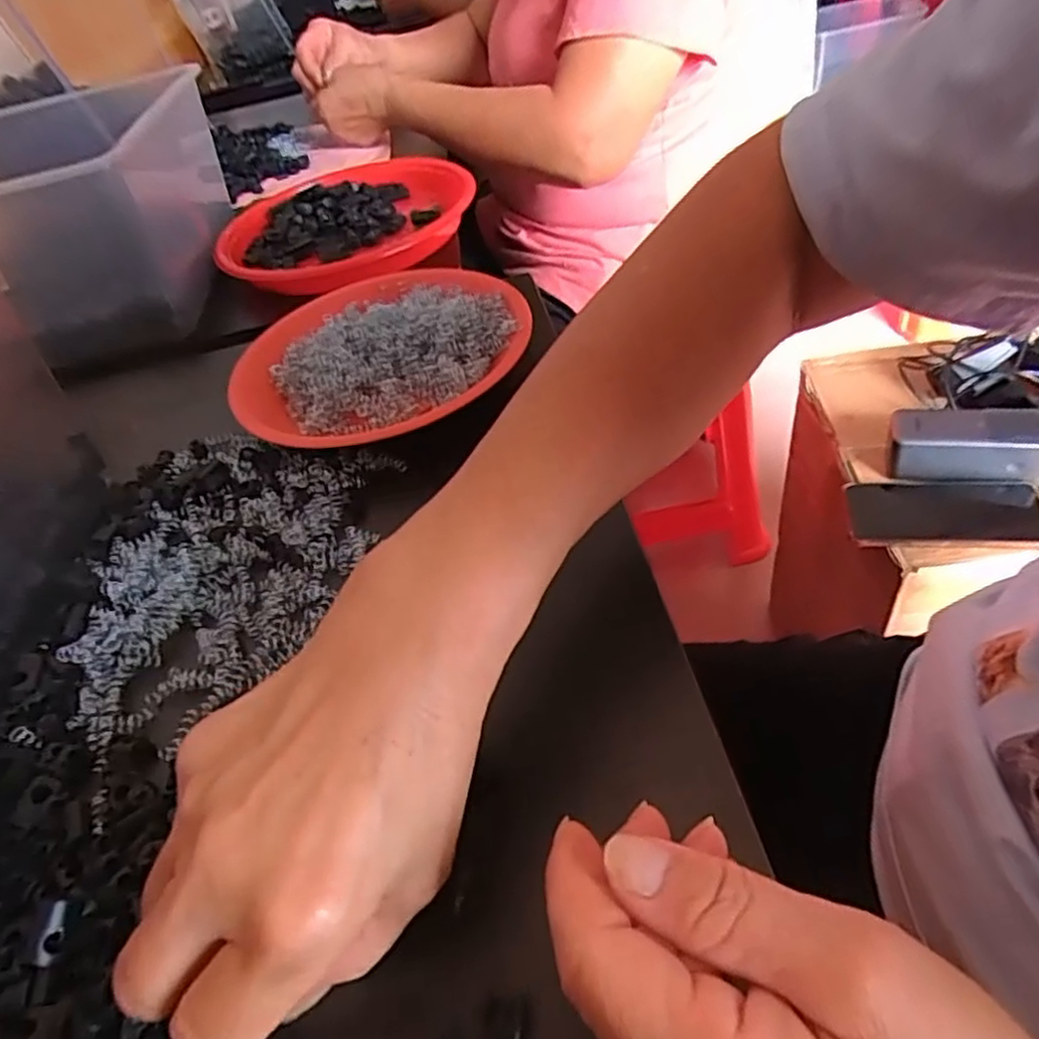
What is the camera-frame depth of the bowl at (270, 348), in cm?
45.2
